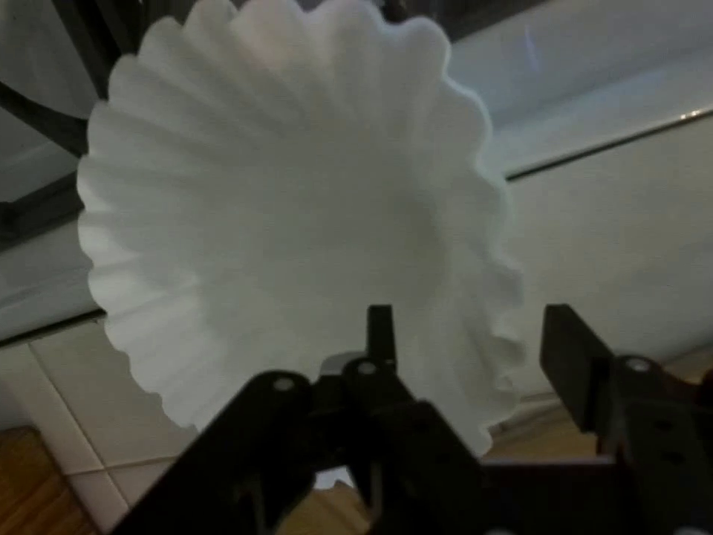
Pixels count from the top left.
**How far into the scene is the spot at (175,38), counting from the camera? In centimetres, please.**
Roughly 14.8 centimeters

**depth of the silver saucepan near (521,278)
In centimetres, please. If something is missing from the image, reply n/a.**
n/a

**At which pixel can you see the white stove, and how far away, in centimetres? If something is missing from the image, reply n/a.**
(607,89), 15.8 centimeters

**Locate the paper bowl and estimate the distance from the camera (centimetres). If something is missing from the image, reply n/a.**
(318,223), 20.7 centimeters

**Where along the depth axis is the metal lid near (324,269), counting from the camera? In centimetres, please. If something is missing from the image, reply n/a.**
n/a

